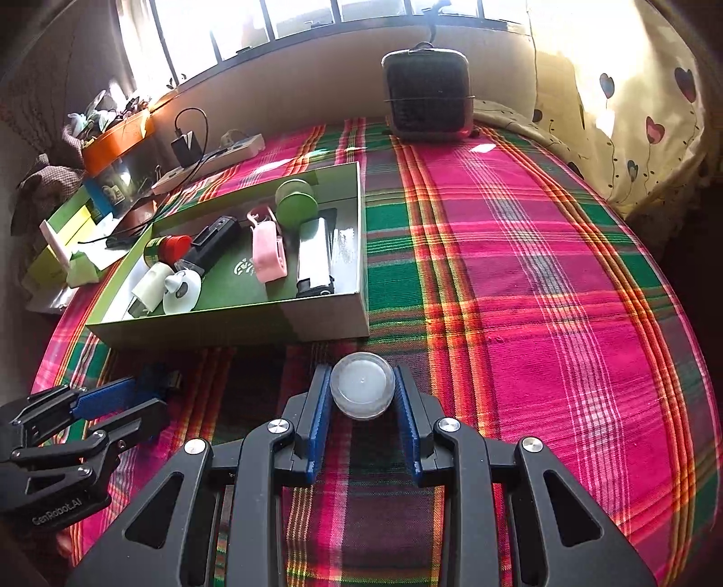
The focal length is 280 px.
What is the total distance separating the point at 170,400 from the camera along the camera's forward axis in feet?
0.454

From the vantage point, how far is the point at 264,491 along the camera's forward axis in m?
0.052

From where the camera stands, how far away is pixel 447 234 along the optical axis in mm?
187

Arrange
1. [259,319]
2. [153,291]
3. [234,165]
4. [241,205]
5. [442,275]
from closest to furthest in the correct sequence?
1. [259,319]
2. [442,275]
3. [153,291]
4. [241,205]
5. [234,165]

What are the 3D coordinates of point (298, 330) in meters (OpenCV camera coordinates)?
(-0.031, 0.014, 0.140)

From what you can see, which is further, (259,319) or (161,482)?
(259,319)

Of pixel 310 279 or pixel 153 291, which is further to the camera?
pixel 153 291

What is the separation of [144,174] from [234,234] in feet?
1.909

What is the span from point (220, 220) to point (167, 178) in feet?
1.237

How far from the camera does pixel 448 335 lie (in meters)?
0.137

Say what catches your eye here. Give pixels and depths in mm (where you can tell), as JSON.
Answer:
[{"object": "plaid cloth", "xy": [520, 270], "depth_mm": 156}, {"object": "small clear round jar", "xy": [361, 391]}]

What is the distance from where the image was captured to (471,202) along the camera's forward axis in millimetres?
210

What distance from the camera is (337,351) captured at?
0.144 meters

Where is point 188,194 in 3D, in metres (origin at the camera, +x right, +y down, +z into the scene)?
(-0.283, -0.179, 0.370)

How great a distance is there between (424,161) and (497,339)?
0.747ft

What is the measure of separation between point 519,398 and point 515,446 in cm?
4.8

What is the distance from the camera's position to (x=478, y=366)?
0.406ft

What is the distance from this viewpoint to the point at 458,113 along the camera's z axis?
27.1 cm
